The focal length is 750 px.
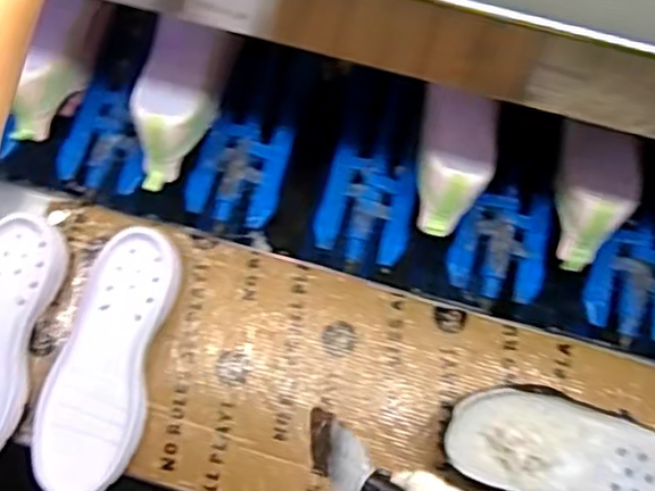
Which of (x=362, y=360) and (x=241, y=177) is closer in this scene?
(x=362, y=360)

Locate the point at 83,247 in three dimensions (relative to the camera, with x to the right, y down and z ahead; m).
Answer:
(-0.233, 0.002, 0.703)

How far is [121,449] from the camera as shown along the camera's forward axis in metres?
0.631

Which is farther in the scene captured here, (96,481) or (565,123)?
(565,123)

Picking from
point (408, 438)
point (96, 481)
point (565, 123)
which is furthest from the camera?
point (565, 123)

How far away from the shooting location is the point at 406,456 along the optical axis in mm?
675

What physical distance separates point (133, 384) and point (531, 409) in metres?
0.354

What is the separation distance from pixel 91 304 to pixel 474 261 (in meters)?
0.381

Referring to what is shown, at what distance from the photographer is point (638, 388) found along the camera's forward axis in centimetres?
71.0

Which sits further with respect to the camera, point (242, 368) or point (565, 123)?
point (565, 123)

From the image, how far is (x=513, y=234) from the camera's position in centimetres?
78.4

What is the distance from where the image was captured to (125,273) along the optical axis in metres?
0.677

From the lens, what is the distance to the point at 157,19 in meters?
0.757

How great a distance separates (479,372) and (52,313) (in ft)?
1.309

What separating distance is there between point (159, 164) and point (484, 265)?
338mm

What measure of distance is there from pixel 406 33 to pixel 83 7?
331 mm

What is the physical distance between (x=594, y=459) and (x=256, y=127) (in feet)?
1.471

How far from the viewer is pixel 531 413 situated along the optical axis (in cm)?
68.3

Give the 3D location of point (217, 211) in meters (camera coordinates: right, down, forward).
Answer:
(-0.112, -0.034, 0.759)

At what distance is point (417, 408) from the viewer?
69.3 centimetres

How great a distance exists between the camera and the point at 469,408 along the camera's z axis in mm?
652

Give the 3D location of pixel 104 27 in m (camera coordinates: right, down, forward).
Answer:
(-0.232, -0.226, 0.770)

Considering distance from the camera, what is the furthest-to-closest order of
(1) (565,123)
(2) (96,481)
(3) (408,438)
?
(1) (565,123), (3) (408,438), (2) (96,481)
